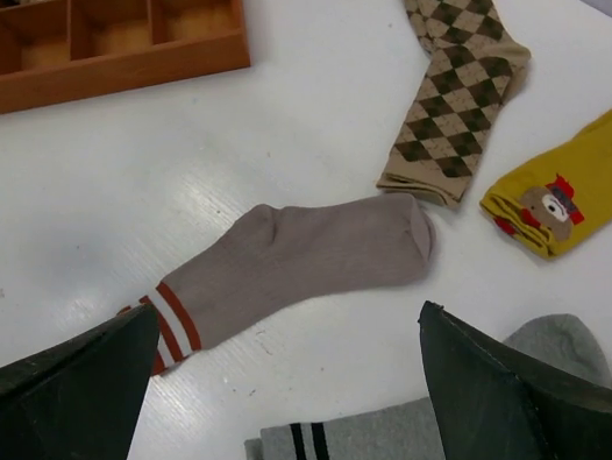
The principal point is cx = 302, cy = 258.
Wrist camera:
> Where does the red-striped cuff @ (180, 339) lie, in inches, relative to the point between the gripper's closed fingertips? Use camera axes x forward, y left, z up.
(10.1, 4.1, -2.1)
> Give the vector from the gripper fingertips to the taupe sock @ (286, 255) in inches, in the camera frame with x forward, y left, z up.
(10.4, 0.4, 0.8)
